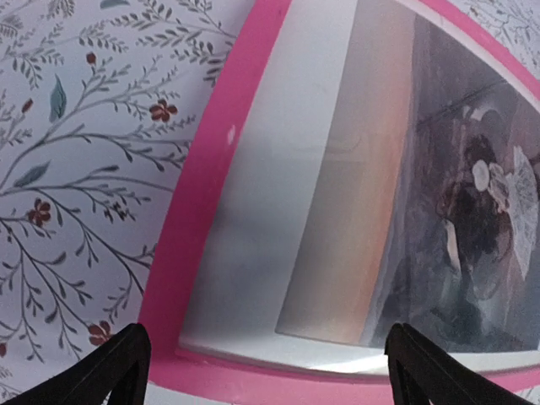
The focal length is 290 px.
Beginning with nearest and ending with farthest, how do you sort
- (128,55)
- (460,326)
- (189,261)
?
(189,261)
(128,55)
(460,326)

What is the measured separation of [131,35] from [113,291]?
150mm

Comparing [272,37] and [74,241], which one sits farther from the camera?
[272,37]

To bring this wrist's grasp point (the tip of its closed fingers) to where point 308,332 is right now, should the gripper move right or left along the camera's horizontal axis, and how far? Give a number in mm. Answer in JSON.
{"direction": "right", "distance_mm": 22}

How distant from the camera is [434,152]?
17.6 cm

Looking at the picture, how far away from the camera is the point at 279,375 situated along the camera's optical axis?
0.414 ft

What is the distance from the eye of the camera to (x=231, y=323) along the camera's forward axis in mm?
136

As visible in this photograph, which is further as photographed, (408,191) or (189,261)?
(408,191)

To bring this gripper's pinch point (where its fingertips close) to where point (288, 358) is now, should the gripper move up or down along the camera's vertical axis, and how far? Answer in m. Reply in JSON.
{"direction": "down", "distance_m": 0.035}

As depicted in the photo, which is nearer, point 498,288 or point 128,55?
point 128,55

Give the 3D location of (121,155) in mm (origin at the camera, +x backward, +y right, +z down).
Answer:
(-138, -77, -23)

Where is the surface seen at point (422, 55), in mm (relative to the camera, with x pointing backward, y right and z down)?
(-188, 124, -114)

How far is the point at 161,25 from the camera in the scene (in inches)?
5.93

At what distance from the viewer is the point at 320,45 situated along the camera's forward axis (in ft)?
0.549

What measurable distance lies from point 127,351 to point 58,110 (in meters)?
0.137

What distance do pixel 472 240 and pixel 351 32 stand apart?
17.5 centimetres

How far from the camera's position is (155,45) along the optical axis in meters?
0.148

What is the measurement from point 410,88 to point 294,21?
93 millimetres

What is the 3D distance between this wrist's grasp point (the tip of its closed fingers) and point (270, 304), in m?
0.048

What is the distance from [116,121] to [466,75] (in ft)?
0.902

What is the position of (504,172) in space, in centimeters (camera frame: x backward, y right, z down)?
(-19.4, 20.8, -2.3)

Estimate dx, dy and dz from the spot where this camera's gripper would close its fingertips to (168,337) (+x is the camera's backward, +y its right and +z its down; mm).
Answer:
(-21, -45, 11)

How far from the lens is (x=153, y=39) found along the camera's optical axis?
149mm

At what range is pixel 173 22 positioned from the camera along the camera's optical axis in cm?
15.2

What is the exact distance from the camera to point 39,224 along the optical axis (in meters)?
0.124

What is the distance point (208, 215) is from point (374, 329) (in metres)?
0.117

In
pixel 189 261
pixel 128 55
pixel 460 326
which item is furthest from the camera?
pixel 460 326
